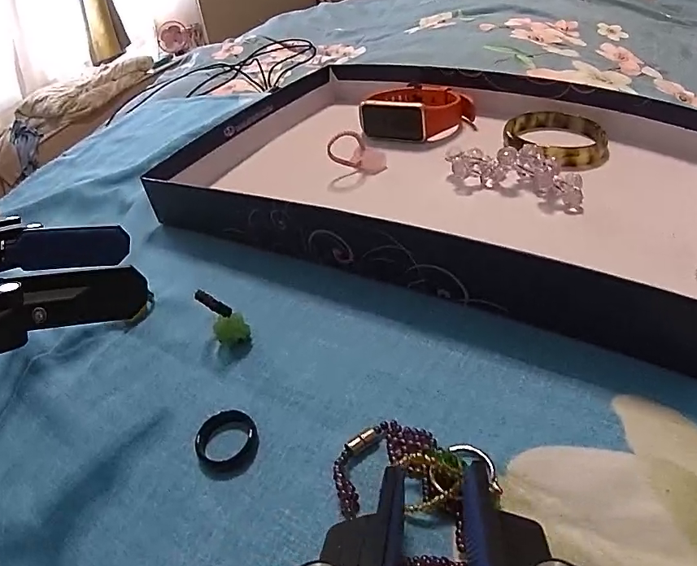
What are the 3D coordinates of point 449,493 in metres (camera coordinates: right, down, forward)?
(0.026, 0.056, 0.123)

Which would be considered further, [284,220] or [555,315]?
[284,220]

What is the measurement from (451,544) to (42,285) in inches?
5.79

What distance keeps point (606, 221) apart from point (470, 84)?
0.511 ft

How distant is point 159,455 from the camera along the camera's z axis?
0.158 m

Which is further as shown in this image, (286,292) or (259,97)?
(259,97)

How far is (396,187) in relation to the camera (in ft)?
0.843

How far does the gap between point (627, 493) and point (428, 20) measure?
0.951m

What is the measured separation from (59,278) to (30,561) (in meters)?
0.100

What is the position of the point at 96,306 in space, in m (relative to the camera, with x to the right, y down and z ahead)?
(-0.086, 0.005, 0.154)

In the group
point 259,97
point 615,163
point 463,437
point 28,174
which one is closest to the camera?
point 463,437

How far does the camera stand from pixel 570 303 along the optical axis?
150 millimetres

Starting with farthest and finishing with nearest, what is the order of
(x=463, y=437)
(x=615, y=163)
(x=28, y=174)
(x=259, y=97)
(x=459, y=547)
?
1. (x=28, y=174)
2. (x=259, y=97)
3. (x=615, y=163)
4. (x=463, y=437)
5. (x=459, y=547)

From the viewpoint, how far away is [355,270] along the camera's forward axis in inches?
8.11

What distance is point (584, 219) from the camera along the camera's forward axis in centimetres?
20.8

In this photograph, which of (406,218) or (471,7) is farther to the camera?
(471,7)

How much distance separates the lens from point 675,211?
0.204 meters

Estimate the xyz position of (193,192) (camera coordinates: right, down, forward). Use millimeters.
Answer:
(-79, -47, 242)

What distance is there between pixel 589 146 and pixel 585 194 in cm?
3.7

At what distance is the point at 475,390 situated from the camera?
0.151 m

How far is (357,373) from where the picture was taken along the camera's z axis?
0.549ft

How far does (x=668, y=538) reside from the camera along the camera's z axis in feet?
0.321

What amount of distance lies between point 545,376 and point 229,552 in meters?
0.112
